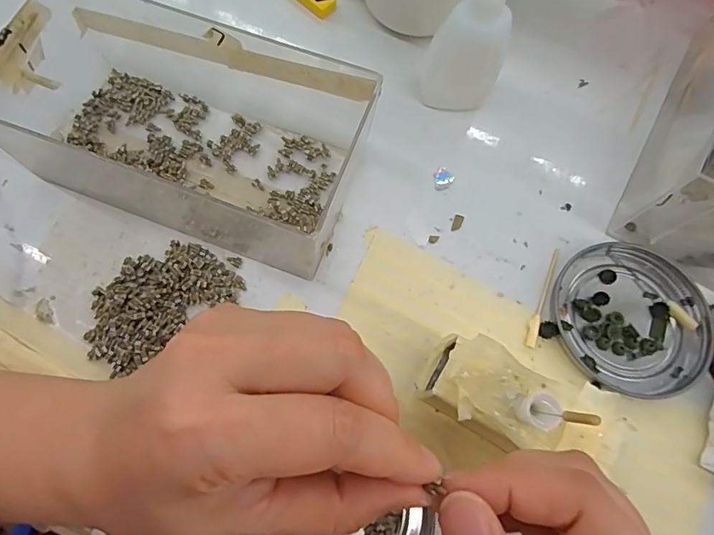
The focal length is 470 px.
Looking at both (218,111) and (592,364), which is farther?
(218,111)

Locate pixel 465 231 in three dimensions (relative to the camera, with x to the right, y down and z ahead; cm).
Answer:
(6.1, -2.1, 27.4)

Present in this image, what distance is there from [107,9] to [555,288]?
0.923 feet

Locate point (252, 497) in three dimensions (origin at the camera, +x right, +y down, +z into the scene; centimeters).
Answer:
(-3.2, 7.0, 14.7)

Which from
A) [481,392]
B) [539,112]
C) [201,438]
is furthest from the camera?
[539,112]

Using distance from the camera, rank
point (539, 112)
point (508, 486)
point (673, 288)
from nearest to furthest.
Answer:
point (508, 486)
point (673, 288)
point (539, 112)

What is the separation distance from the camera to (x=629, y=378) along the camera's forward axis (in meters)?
0.26

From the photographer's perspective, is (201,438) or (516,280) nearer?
(201,438)

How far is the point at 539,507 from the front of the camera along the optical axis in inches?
5.83

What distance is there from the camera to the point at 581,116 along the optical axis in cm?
30.6

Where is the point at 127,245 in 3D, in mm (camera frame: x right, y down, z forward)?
(-128, -12, 253)

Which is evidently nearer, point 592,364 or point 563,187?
point 592,364

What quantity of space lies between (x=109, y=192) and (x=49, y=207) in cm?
4.4

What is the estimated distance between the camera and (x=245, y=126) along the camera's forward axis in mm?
276

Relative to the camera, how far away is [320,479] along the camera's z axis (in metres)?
0.15

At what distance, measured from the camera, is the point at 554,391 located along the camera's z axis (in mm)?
219

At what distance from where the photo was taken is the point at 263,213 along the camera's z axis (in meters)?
0.26

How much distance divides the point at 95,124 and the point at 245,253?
0.12m

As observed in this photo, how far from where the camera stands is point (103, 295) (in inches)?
9.49

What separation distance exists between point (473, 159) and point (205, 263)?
169 millimetres

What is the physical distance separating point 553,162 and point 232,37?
0.20 meters

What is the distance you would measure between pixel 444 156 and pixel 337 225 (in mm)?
81

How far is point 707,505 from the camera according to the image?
0.792 ft
